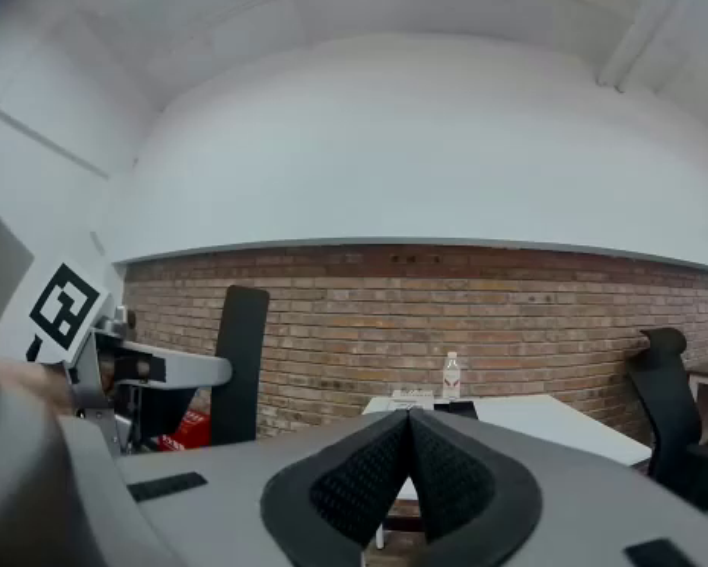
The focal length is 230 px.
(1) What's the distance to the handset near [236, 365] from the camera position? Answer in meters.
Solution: I'd say 0.221 meters.
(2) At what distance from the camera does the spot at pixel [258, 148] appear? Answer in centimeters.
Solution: I'd estimate 119.6 centimeters.
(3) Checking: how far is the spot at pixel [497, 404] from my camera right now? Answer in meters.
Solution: Roughly 0.742 meters.
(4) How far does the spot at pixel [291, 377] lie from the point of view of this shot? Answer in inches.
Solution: Somewhere near 43.4 inches.
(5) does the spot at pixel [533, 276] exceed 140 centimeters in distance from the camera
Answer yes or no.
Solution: no
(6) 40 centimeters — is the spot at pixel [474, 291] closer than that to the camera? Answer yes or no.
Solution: no
